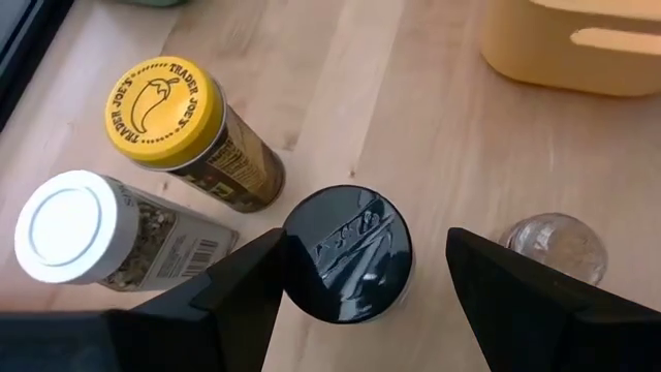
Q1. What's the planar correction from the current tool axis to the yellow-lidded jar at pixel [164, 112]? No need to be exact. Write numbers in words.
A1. eight centimetres left, four centimetres up

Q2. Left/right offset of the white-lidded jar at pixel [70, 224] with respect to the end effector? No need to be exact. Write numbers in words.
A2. eleven centimetres left

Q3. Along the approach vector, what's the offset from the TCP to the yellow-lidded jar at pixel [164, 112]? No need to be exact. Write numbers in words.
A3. four centimetres

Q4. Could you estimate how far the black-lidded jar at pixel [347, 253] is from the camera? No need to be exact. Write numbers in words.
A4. eleven centimetres

